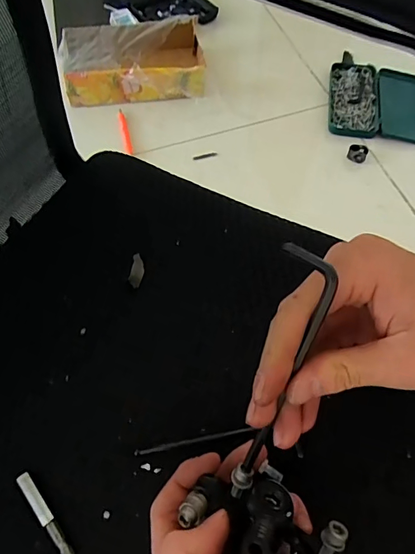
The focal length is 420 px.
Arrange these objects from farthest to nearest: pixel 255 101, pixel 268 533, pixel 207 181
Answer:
1. pixel 255 101
2. pixel 207 181
3. pixel 268 533

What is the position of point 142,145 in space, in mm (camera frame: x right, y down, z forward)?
(-151, -306, 980)

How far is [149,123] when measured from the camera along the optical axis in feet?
3.337

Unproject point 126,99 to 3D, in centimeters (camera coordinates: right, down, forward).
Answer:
(-20.1, -44.0, 104.8)

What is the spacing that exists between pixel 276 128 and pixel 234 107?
125mm

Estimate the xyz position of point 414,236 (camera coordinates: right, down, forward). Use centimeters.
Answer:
(45.1, -8.7, 92.0)

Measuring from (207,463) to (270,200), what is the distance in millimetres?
816

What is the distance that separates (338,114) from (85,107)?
62.9 cm

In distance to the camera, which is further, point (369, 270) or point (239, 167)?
point (239, 167)

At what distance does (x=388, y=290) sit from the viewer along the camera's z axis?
190 millimetres

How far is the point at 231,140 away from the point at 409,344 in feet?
2.934

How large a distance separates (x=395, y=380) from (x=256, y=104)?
3.355 ft

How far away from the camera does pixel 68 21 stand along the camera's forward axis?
1.327 metres

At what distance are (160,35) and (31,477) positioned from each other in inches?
44.55

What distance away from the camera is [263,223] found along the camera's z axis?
37.2 cm

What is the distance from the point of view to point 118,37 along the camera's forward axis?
3.451 ft

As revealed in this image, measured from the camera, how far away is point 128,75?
997 mm

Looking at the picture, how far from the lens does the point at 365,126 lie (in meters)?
1.063

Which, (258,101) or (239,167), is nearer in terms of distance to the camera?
(239,167)

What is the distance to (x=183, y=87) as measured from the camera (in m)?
1.026

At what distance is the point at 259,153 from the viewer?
1.009m

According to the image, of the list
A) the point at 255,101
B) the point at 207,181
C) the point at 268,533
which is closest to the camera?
the point at 268,533

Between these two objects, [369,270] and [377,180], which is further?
[377,180]
